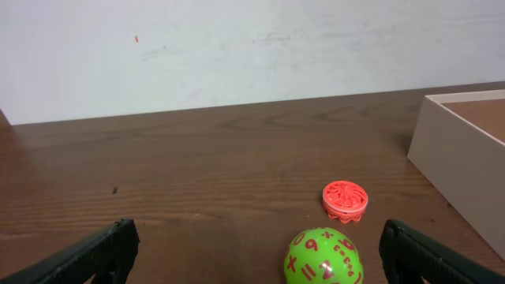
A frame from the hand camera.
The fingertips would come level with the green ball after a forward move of 6.7 cm.
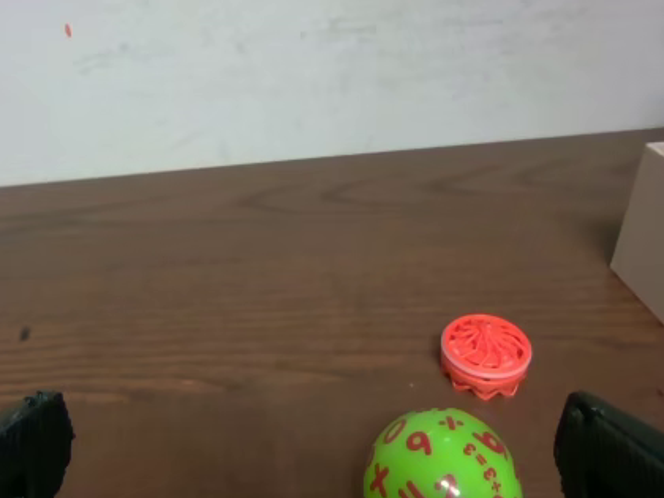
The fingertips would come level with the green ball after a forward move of 6.6 cm.
